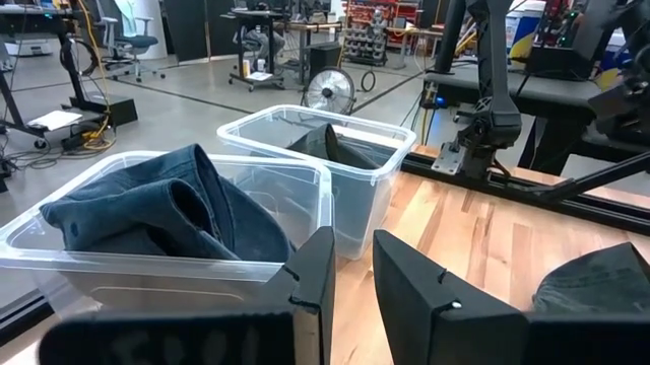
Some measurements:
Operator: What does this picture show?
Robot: A black gripper points toward two clear plastic bins holding dark fabric items at a wooden table, with more fabric on the right and a cluttered workshop behind.
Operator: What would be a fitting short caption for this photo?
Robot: Gripper facing bins of fabric
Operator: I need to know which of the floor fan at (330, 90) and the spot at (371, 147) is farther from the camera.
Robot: I think the floor fan at (330, 90).
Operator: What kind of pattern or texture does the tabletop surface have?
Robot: Wood grain in planks
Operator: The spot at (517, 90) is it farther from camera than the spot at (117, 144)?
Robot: no
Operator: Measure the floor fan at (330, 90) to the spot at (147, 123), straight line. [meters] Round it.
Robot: Estimated: 1.9 metres.
